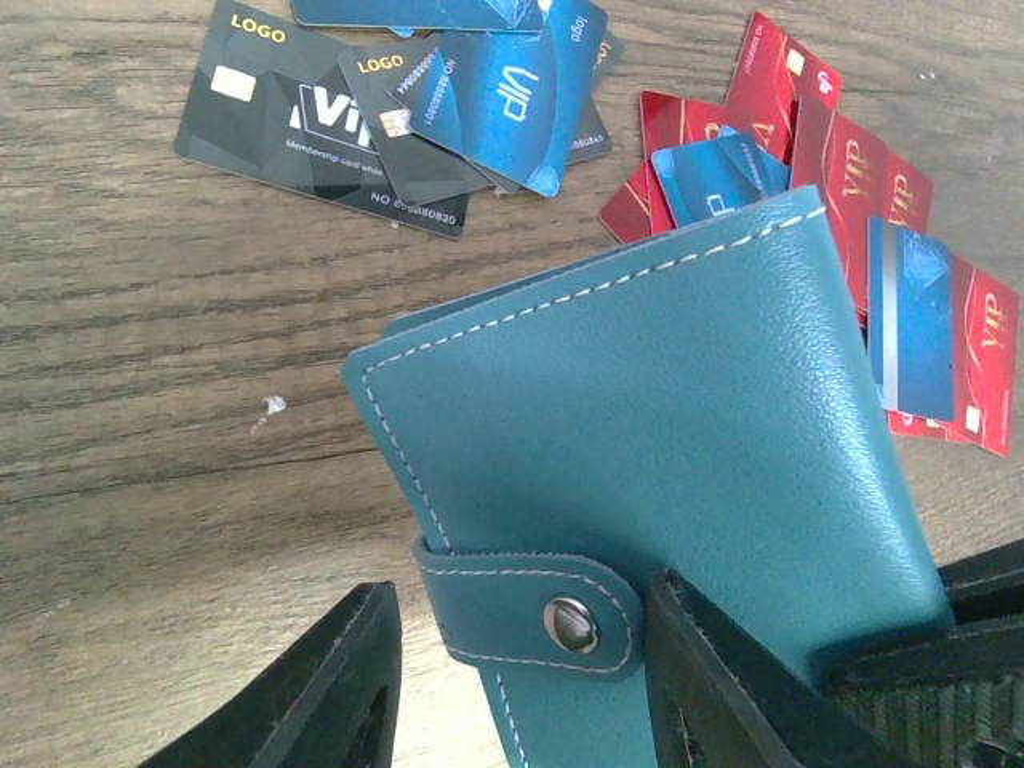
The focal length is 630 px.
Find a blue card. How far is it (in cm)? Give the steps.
Position in the image: (500, 100)
Opposite edges: (432, 56), (583, 103)
Apparent size = √((583 - 432)² + (103 - 56)²) = 158 px
Physical size ≈ 5.6 cm
Depth = focal length · physical size / apparent size = 630 · 5.6 / 158 = 22.3 cm
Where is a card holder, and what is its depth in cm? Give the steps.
Position in the image: (592, 424)
Opposite edges: (423, 576), (885, 425)
Apparent size = √((885 - 423)² + (576 - 425)²) = 486 px
Physical size ≈ 6.6 cm
Depth = focal length · physical size / apparent size = 630 · 6.6 / 486 = 8.6 cm
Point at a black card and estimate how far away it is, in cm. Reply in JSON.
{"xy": [272, 116], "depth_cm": 18.5}
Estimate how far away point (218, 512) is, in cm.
16.6
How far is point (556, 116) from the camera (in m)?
0.220
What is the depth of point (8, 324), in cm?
15.4
